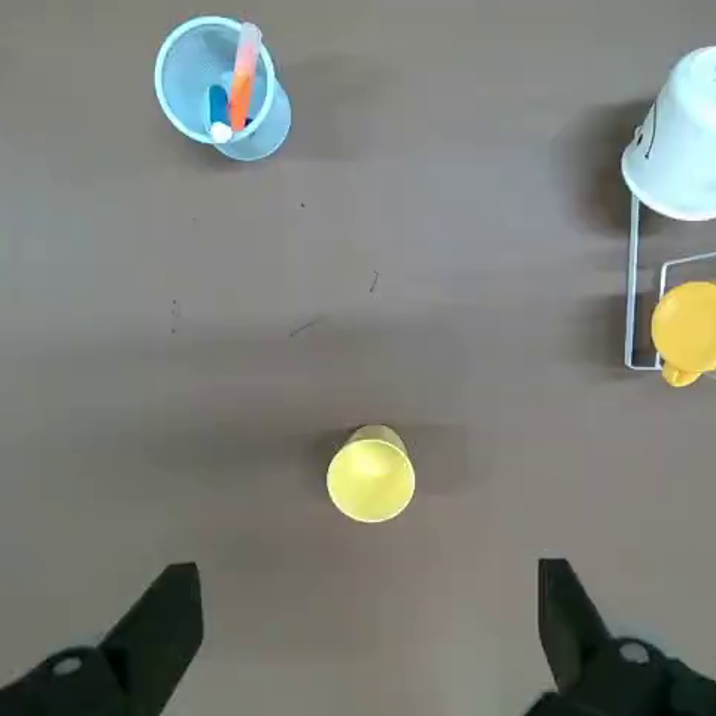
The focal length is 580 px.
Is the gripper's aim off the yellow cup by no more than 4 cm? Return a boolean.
False
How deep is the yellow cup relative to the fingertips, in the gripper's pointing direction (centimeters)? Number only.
35.4
